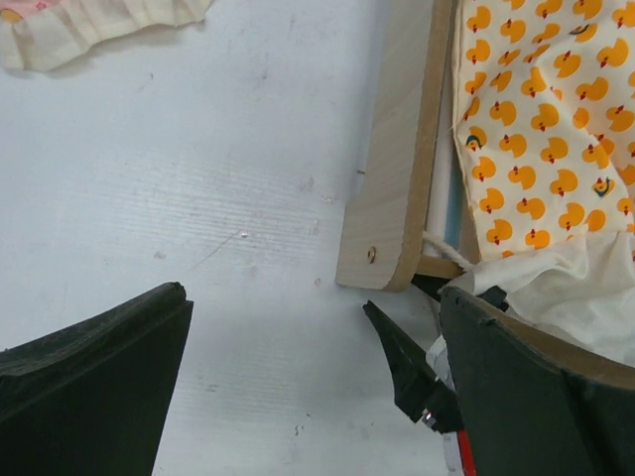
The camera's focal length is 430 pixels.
Measured left/right from the fingertips, the cream ruffle located at column 36, row 44 sits 0.223 m left.
The approach depth from the fingertips to the cream ruffle located at column 36, row 44 is about 0.244 m.
